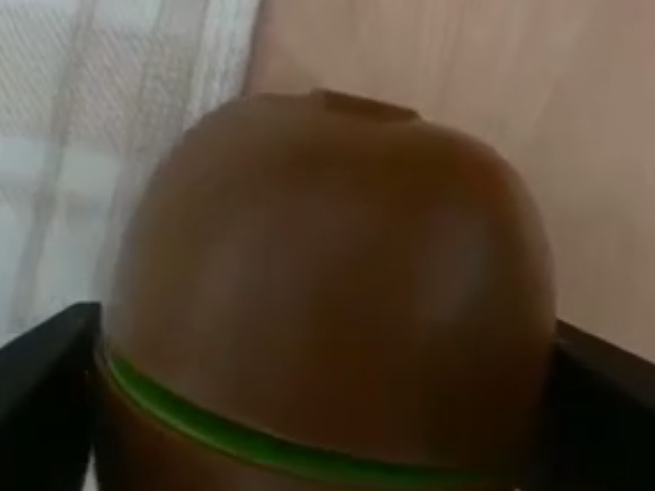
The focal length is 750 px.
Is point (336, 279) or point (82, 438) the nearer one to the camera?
point (336, 279)

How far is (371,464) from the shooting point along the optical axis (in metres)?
0.08

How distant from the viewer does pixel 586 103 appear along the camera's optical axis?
0.11 metres

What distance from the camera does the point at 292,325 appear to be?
74mm

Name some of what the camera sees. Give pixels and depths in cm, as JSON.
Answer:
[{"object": "brown fruit", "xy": [329, 357], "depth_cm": 7.4}]

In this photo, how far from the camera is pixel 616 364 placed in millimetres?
87

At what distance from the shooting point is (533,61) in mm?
106

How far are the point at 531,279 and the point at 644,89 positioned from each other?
0.04 meters

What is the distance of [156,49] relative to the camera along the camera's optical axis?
0.10 metres

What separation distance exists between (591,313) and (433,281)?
4.5 centimetres

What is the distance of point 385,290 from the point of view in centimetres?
7.5

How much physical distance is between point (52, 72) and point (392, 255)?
0.176 ft

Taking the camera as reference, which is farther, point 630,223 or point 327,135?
point 630,223

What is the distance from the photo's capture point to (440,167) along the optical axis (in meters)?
0.08

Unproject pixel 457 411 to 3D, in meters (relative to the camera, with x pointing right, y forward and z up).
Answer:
(0.012, 0.078, -0.016)

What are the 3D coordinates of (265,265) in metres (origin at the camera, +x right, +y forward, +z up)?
(-0.006, 0.074, -0.002)

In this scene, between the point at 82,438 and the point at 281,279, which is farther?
the point at 82,438
